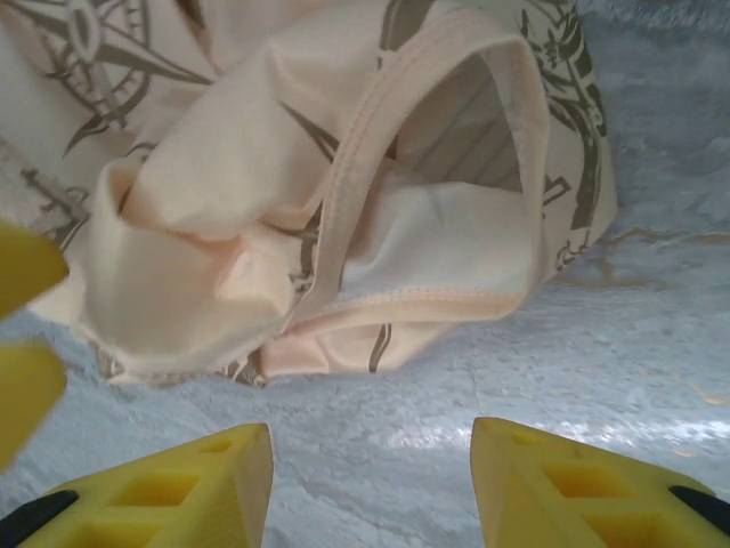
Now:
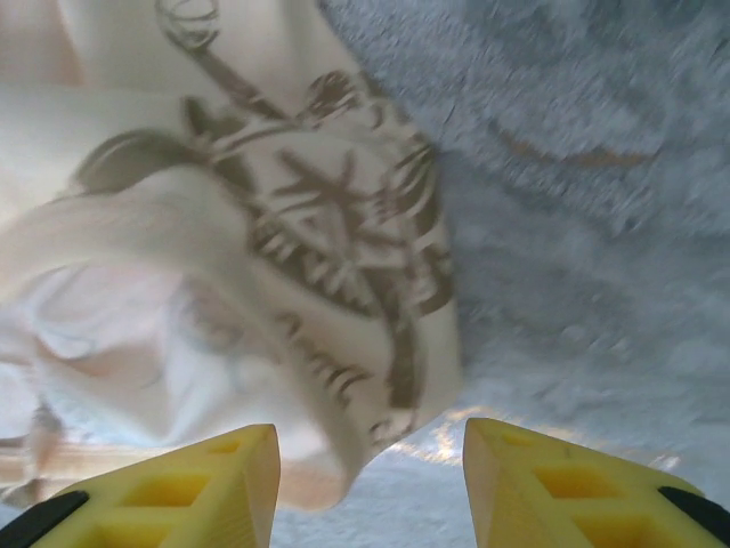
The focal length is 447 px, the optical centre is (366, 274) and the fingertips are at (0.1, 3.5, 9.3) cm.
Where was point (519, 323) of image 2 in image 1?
[665, 148]
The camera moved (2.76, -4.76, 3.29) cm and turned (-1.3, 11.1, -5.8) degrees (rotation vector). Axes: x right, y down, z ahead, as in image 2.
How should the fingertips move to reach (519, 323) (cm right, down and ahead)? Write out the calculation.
In image 1: (665, 148)
Lens distortion: small
Corrected for the turn = (665, 148) rotated by (1.3, -11.1, 5.8) degrees = (564, 174)
Disparity in y = 174 - 323 = -149 px
Pixels from centre = 174 - 274 = -100 px
Depth = (focal length × move down - pixels from centre × move ahead) / disparity = (447 × (-4.76) - (-100) × 3.29) / (-149) = (-2127.72 - (-329)) / (-149) = -1798.72 / (-149) = 12.1 cm
Right of the camera = (x - centre x) × depth / focal length = (519 - 366) × 12.1 / 447 = 4.1 cm
Down from the camera = (y - centre y) × depth / focal length = (323 - 274) × 12.1 / 447 = 1.3 cm
Offset = (right, down, depth) - fingertips = (4.1, 1.3, 12.1) - (0.1, 3.5, 9.3) = (4.0, -2.2, 2.8) cm
Is that point where the fingertips would close? no
